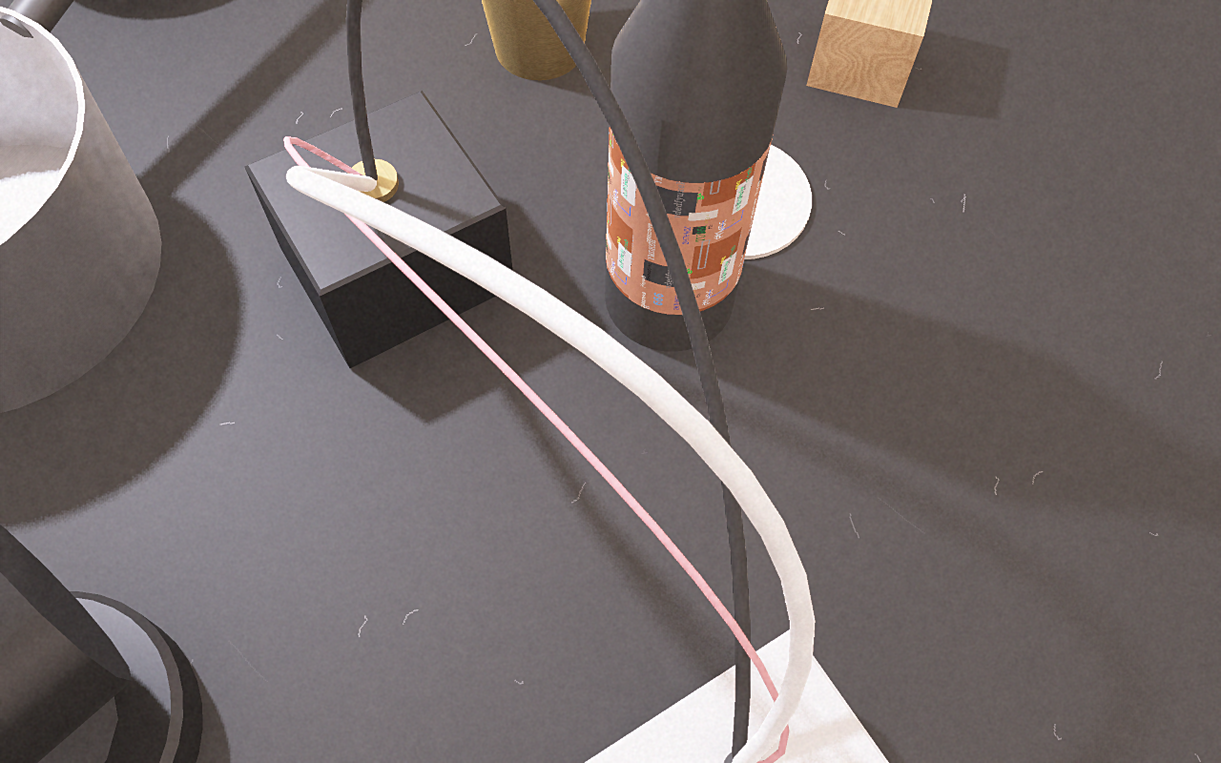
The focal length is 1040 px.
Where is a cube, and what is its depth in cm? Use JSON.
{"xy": [868, 48], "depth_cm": 65.0}
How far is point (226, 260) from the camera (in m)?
0.617
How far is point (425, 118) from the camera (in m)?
0.569
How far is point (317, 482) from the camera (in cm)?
55.1
